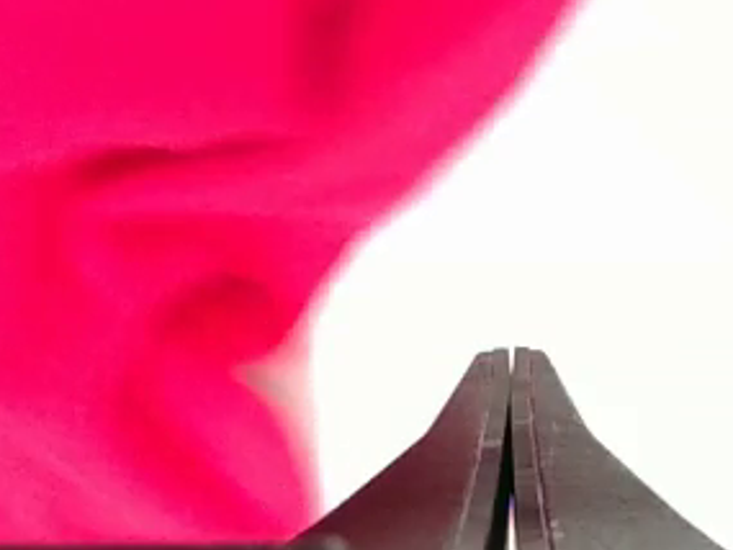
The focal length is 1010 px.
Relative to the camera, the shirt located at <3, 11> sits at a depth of 17.4 centimetres.
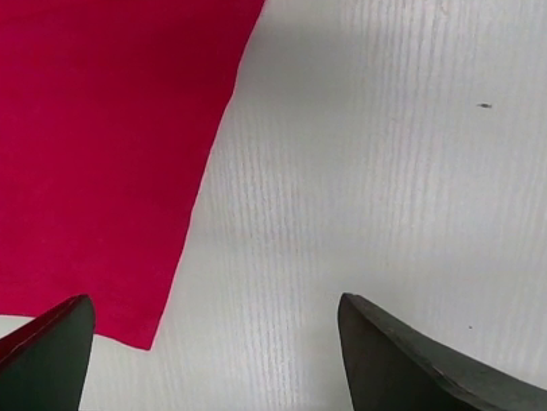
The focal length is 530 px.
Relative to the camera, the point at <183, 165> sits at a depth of 24.8 centimetres.
